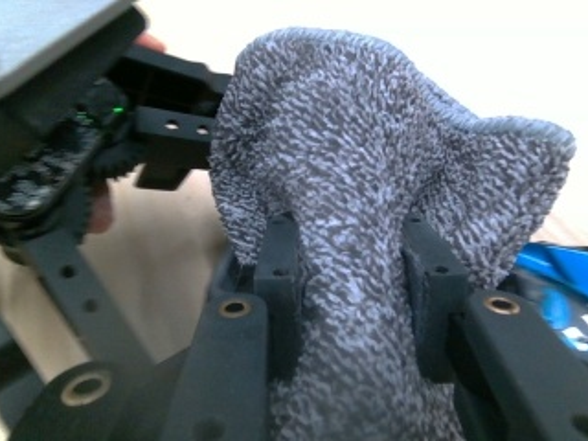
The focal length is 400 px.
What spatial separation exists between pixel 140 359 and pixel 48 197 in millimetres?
47

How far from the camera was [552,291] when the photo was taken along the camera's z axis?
108mm

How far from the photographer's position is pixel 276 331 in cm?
7.3

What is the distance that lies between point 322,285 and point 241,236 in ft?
0.099

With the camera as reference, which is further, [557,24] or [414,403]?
[557,24]

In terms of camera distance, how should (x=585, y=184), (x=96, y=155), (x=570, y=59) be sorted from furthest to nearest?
1. (x=570, y=59)
2. (x=585, y=184)
3. (x=96, y=155)

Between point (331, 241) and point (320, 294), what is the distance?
0.012m

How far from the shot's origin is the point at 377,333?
0.074 meters

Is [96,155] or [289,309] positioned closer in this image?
[289,309]

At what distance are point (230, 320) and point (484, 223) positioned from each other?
0.066 m

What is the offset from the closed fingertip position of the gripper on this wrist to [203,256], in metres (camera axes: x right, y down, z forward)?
(-0.053, 0.009, 0.065)

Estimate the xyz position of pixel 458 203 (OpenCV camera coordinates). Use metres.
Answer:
(0.042, -0.004, 0.101)

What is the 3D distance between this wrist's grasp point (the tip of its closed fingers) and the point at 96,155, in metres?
0.075

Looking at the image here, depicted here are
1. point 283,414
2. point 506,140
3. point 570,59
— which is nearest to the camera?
point 283,414

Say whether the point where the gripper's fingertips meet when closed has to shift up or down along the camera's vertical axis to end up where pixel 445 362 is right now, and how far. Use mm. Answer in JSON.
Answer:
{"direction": "down", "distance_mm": 21}

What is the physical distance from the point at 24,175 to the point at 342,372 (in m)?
0.090

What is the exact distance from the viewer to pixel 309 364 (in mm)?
73

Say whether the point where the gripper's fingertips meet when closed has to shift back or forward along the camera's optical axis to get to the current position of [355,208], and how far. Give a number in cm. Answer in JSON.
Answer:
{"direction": "back", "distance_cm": 2.5}

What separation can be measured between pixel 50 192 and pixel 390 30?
8.90 inches

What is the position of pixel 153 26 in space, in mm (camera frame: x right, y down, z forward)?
(-110, -152, 315)

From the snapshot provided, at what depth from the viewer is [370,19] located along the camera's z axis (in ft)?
0.870

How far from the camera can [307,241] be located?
85mm

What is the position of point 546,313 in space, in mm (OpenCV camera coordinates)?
(70, 26, 108)

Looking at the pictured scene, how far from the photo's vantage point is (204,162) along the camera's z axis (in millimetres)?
145

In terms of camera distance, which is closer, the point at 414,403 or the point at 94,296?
the point at 414,403

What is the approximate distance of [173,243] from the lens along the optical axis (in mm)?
185

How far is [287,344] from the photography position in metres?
0.073
